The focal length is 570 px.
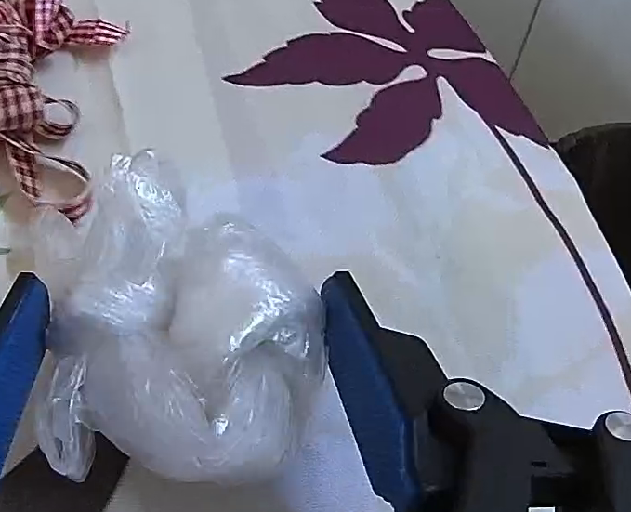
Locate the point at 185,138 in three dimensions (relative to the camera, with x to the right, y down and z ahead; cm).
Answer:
(-3.9, -3.5, 16.7)

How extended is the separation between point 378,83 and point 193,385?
0.130 m

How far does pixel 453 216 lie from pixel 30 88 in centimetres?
12.8

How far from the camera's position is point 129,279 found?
0.102m

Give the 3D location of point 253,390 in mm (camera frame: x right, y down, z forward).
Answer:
(-10, 24, 100)

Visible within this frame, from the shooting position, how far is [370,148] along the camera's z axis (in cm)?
17.3

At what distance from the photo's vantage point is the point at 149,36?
7.50 inches

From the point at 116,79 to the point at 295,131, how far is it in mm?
64

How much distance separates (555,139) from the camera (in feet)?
2.002

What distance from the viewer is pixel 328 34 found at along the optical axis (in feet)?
0.660

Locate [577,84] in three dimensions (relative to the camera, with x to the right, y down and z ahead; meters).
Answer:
(0.286, -0.164, 0.547)

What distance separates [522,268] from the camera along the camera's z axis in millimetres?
157

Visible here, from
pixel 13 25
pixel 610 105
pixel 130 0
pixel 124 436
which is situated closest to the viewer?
pixel 124 436

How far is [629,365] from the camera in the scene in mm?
144

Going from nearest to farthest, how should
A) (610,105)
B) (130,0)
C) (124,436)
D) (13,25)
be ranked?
(124,436)
(13,25)
(130,0)
(610,105)

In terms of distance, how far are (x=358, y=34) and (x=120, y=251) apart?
0.140 metres

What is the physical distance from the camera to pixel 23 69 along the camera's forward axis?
0.156m

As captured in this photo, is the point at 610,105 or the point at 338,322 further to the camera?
the point at 610,105

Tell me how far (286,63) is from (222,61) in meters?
0.022

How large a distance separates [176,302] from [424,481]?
0.181 ft

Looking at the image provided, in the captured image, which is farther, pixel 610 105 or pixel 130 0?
pixel 610 105

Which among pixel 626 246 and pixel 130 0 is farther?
pixel 626 246

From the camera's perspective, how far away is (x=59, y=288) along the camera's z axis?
0.338 ft
